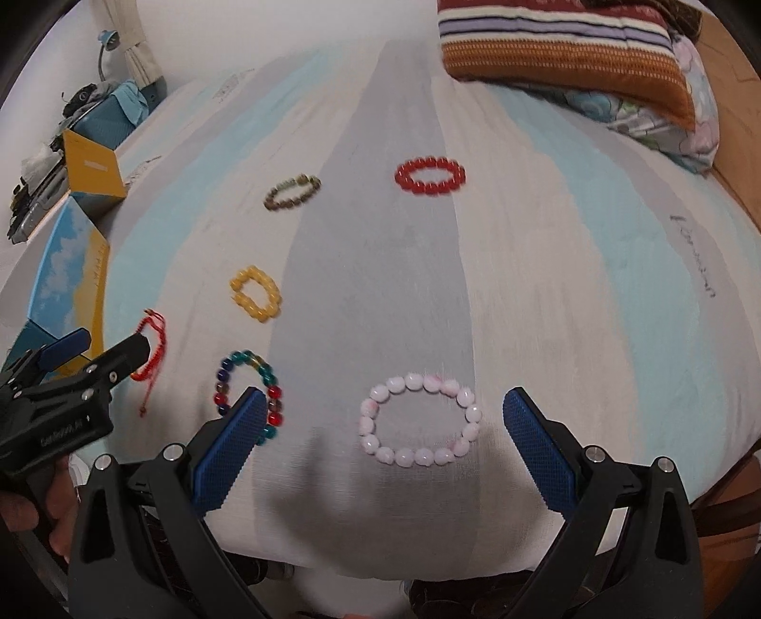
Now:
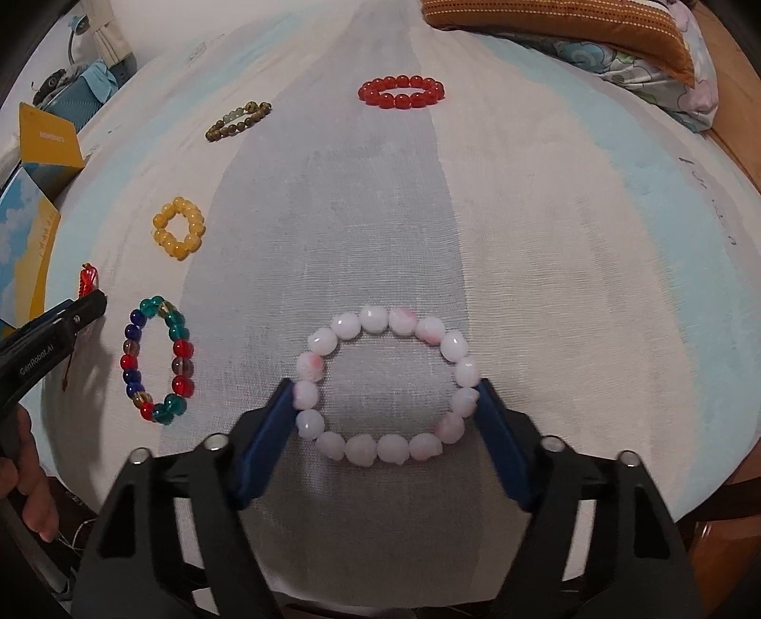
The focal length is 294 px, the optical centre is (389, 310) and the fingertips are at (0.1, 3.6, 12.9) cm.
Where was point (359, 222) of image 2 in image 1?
[402, 307]
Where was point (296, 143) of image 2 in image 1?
[347, 228]
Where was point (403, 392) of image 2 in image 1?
[432, 424]
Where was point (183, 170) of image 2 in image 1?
[248, 237]
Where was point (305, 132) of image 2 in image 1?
[353, 216]
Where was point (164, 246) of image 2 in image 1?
[245, 308]
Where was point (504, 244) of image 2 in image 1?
[503, 325]
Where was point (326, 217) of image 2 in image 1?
[377, 302]
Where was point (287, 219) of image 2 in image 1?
[349, 300]
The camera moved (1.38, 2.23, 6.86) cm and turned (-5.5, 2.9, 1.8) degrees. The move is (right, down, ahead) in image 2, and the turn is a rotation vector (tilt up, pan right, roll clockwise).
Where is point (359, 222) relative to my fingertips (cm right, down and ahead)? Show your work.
Same point in image 1: (402, 307)
Lens distortion: too large to triangulate
Estimated depth ~ 14.4 cm
Right of the camera ~ -1.5 cm
Down from the camera ~ -4.5 cm
From the fingertips = (right, down, depth) - fingertips = (-1.5, -4.5, 14.4) - (0.1, 3.6, 12.9) = (-1.6, -8.1, 1.5) cm
Would the fingertips close on that exact spot? no
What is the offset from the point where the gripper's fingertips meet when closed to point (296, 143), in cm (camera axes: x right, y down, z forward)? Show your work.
Same point in image 1: (347, 228)
Lens distortion: too large to triangulate
Estimated depth ~ 17.9 cm
Right of the camera ~ -6.7 cm
Down from the camera ~ -12.0 cm
From the fingertips = (right, down, depth) - fingertips = (-6.7, -12.0, 17.9) - (0.1, 3.6, 12.9) = (-6.8, -15.6, 5.0) cm
Would the fingertips close on that exact spot? no
